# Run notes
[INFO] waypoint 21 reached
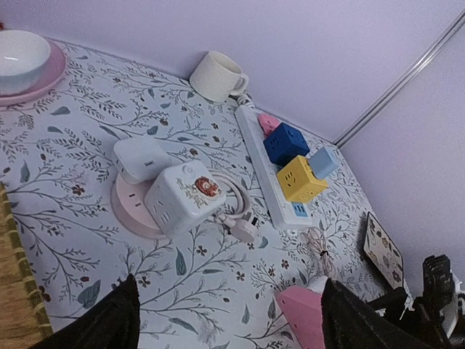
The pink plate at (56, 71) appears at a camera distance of 29.4 cm.
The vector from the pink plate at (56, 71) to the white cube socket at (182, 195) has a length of 29.1 cm.
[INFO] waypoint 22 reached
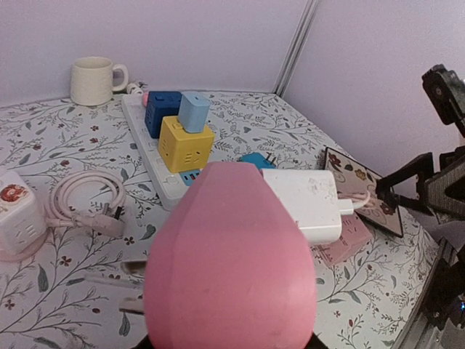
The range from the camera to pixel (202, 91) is 67.3 cm.
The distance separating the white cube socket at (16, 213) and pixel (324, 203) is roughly 24.6 cm.
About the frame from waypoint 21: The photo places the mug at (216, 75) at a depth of 50.1 cm.
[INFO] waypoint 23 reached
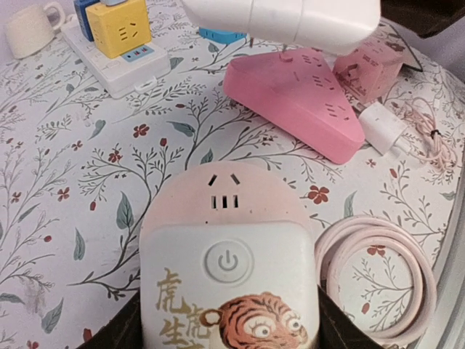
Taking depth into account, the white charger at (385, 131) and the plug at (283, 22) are 18.5 cm apart.
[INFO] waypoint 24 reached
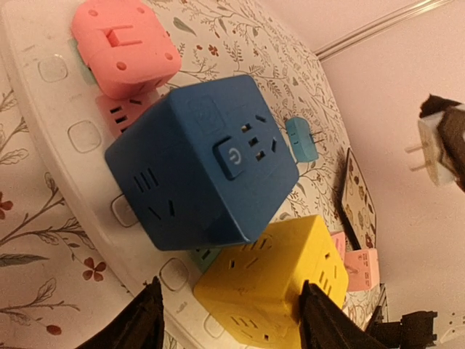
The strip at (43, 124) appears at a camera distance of 8.9 cm.
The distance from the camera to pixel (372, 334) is 37.9 cm.
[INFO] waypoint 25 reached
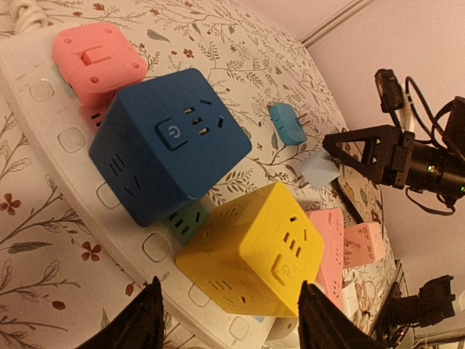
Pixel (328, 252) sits 23.9 cm from the camera.
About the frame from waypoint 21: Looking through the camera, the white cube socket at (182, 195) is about 22.0 cm away.
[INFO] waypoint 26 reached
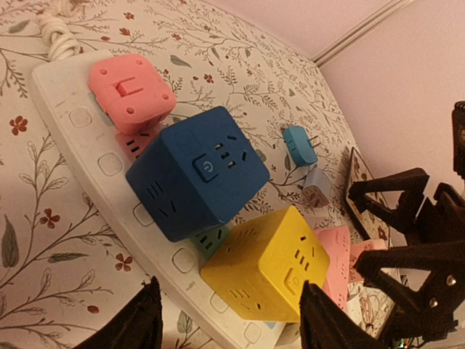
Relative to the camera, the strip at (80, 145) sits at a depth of 14.4 cm.
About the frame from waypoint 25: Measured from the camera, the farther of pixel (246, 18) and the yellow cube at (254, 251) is pixel (246, 18).
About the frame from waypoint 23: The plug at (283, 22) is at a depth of 6.3 cm.
